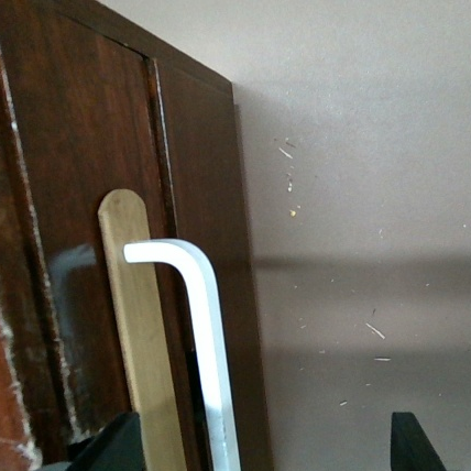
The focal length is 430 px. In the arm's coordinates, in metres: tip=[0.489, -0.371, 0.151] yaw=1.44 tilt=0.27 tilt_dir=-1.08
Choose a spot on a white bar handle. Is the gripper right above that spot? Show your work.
White bar handle: pixel (211, 364)
Going straight down, the gripper lands at: (324, 301)
Error right in the image ≈ -0.022 m
Error up in the image ≈ 0.024 m, ignoring height (the point only appears below the landing spot because of the viewpoint)
Image right, in the arm's axes = (cos(yaw), sin(yaw)) = (cos(1.44), sin(1.44)) = (0.130, 0.991)
Image up, in the arm's axes = (-sin(yaw), cos(yaw)) = (-0.991, 0.130)
Move = error right * image right + error up * image up = -0.022 * (0.130, 0.991) + 0.024 * (-0.991, 0.130) = (-0.027, -0.019) m
Goal = tip + move = (0.489, -0.371) + (-0.027, -0.019) = (0.462, -0.390) m
Length of the move = sqrt((-0.027)^2 + (-0.019)^2) = 0.033 m
Lined up (within 0.02 m)? 0.033 >= 0.02, so no
